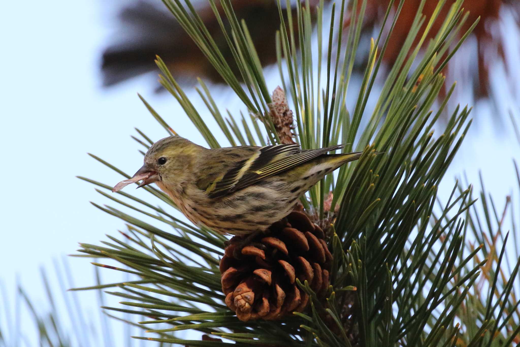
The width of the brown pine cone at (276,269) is 50 mm.
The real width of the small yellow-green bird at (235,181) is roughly 44 mm.
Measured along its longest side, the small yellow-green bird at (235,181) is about 130 mm.
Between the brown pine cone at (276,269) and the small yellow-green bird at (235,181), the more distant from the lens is the small yellow-green bird.
